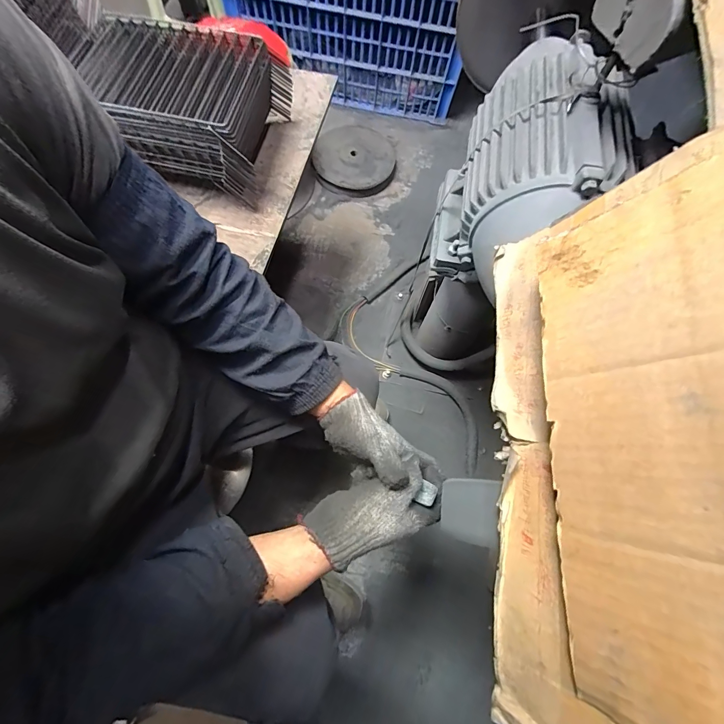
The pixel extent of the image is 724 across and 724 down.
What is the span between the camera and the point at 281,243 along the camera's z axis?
1.17m

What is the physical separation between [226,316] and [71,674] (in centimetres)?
31.4

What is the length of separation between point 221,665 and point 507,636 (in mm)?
243

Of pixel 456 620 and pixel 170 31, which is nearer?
pixel 170 31

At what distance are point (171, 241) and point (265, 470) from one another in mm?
723

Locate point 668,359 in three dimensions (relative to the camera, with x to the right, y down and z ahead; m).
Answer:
(0.155, -0.001, 0.182)

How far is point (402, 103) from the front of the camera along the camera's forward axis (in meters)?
1.38

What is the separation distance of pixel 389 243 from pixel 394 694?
3.908ft

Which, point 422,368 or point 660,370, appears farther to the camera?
point 422,368

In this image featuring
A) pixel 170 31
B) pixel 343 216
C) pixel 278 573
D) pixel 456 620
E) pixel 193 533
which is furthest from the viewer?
pixel 343 216

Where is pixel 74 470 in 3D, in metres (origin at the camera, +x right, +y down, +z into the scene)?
(-0.218, 0.082, 0.273)

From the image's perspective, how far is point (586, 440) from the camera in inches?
8.28

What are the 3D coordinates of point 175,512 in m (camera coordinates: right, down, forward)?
(-0.241, 0.194, 0.464)

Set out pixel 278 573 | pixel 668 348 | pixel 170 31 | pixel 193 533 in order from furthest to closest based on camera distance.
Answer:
pixel 170 31, pixel 193 533, pixel 278 573, pixel 668 348

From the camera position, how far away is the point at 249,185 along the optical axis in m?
0.53

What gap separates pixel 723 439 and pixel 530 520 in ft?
0.42

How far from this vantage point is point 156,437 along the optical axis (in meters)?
0.35

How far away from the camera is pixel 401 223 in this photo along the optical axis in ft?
3.98

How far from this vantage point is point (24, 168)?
209mm

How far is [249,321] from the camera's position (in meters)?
0.40

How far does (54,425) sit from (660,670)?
1.225ft

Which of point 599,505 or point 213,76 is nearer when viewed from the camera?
point 599,505

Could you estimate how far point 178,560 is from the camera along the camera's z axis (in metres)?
0.33
